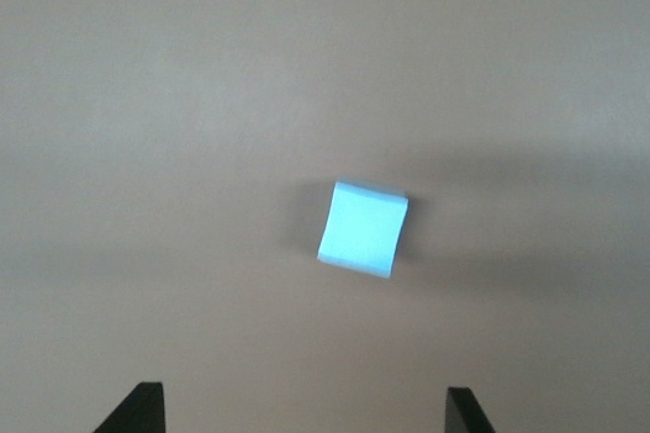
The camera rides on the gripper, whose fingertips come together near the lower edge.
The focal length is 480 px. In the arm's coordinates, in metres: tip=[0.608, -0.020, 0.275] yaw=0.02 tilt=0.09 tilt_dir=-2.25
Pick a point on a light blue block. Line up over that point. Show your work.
Light blue block: pixel (365, 216)
Going straight down, the gripper lands at: (342, 254)
Gap right in the image ≈ 0.022 m
Gap up in the image ≈ 0.041 m
Image right, in the arm's axes = (cos(yaw), sin(yaw)) = (cos(0.02), sin(0.02)) = (1.000, 0.020)
Image up, in the arm's axes = (-sin(yaw), cos(yaw)) = (-0.020, 1.000)
Move = gap right * image right + gap up * image up = 0.022 * (1.000, 0.020) + 0.041 * (-0.020, 1.000) = (0.021, 0.041) m
Target = tip + move = (0.608, -0.020) + (0.021, 0.041) = (0.629, 0.021) m
Length of the move = sqrt(0.021^2 + 0.041^2) = 0.046 m
Lined up already (within 0.02 m)? 0.046 >= 0.02, so no
